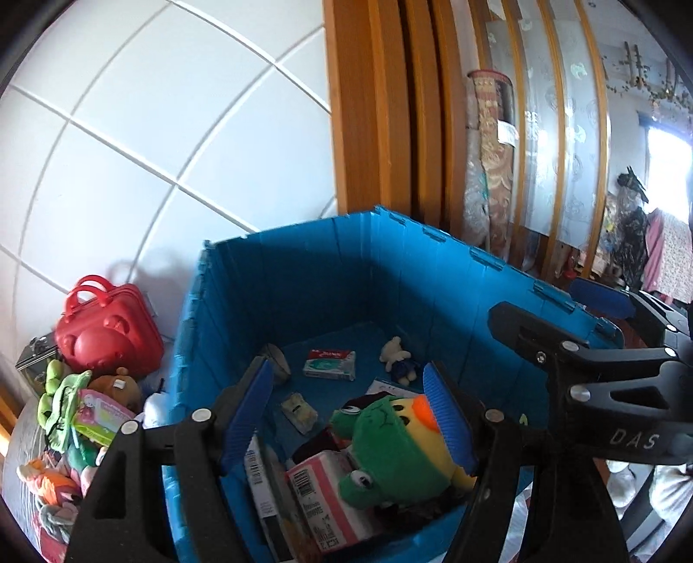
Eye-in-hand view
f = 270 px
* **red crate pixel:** No red crate visible.
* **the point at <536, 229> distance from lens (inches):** 40.5
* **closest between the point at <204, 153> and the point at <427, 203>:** point at <204, 153>
